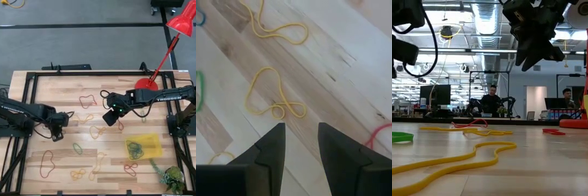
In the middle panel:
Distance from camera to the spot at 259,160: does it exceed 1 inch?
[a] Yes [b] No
[a]
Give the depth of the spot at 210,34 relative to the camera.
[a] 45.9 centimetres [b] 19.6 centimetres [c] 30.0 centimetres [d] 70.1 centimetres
[c]
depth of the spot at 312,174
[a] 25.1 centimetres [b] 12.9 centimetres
[a]
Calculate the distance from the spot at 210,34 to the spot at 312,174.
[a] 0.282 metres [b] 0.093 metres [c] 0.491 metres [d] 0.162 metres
[a]
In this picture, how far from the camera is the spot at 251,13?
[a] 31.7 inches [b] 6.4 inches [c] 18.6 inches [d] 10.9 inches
[d]
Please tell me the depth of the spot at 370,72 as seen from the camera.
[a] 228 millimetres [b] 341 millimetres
[a]
